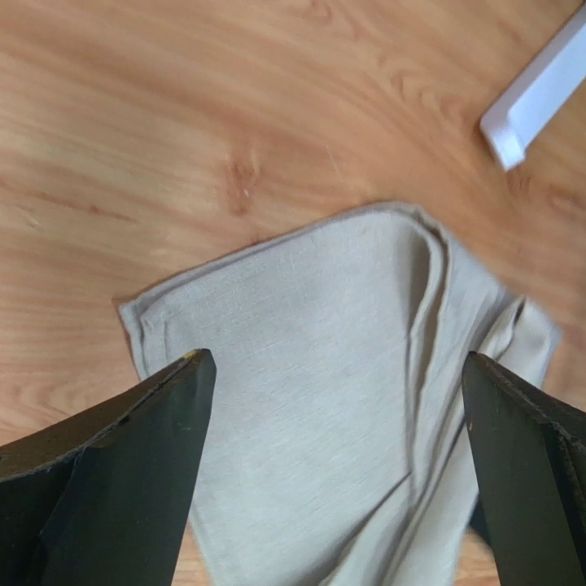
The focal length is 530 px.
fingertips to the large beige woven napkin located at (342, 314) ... 15.1 cm
